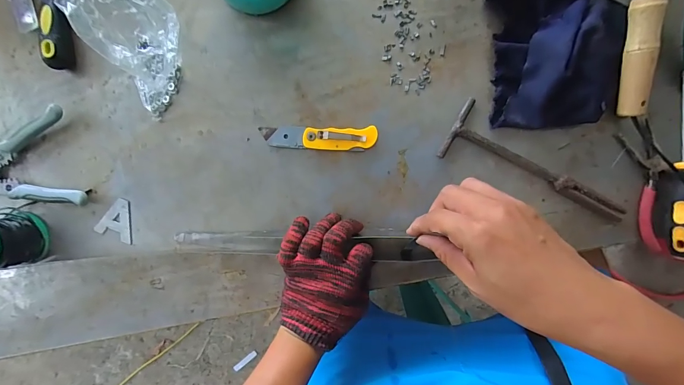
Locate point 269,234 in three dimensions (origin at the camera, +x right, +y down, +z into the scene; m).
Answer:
(-0.093, 0.055, 0.435)

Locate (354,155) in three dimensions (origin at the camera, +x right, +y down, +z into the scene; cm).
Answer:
(1.5, -4.6, 42.0)

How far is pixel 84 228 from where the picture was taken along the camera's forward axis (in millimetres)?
455

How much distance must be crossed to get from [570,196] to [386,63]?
0.27 metres

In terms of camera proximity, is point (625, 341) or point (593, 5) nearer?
point (625, 341)

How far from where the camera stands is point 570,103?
37.4 centimetres

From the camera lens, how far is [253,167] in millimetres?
433

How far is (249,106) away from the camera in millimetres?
429

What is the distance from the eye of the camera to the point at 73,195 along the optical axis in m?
0.44

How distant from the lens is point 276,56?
1.397ft

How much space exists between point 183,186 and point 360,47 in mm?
287

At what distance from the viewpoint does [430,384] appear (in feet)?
1.35

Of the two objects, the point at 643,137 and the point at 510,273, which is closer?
the point at 510,273

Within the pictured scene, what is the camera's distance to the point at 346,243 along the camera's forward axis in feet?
1.24

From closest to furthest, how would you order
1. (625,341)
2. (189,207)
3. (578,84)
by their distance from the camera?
1. (625,341)
2. (578,84)
3. (189,207)

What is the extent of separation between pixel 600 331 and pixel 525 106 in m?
0.27

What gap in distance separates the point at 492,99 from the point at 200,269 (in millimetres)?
426

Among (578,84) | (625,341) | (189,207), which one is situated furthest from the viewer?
(189,207)

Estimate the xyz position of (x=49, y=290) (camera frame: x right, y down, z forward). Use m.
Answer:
(-0.396, 0.132, 0.458)

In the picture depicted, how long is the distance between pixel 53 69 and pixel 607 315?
2.063 feet

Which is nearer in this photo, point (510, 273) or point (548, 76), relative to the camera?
point (510, 273)

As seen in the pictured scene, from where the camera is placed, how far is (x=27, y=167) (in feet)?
1.48

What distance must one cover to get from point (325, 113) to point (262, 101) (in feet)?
0.27
